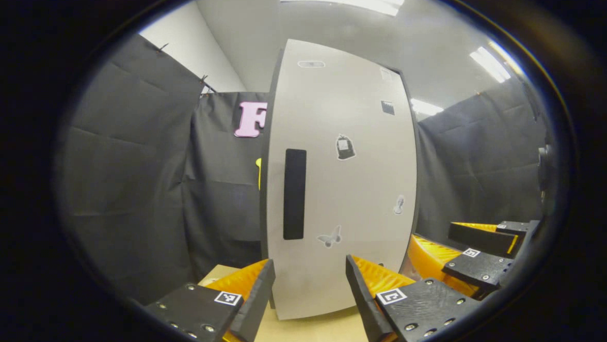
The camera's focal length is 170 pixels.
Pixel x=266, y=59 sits 200.1 centimetres from the camera.
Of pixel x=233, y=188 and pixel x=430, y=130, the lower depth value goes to pixel x=233, y=188.
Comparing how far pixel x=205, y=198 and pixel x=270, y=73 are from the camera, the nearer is pixel x=205, y=198.
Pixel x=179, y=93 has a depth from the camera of 79.6 centimetres.
